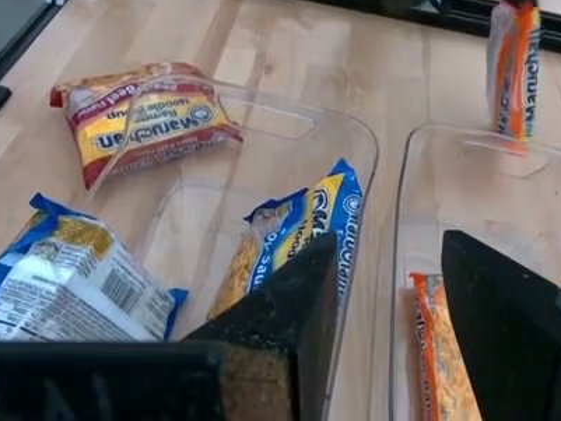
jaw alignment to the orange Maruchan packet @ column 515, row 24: 13 cm right / 4 cm up
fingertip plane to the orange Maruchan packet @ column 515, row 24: 30 cm
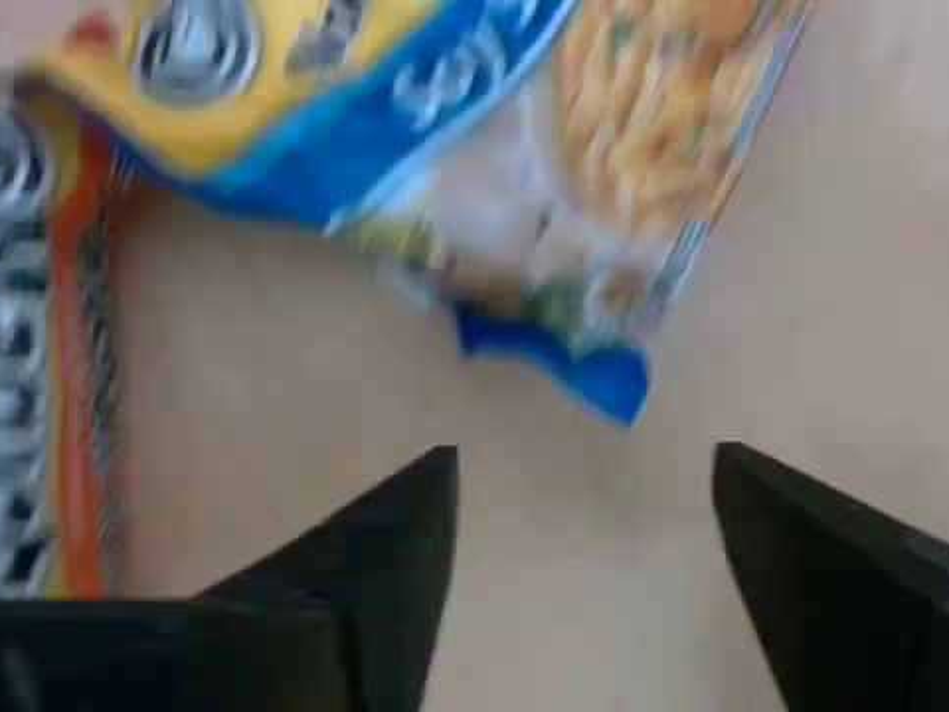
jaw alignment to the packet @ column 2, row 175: 10 cm left / 5 cm up
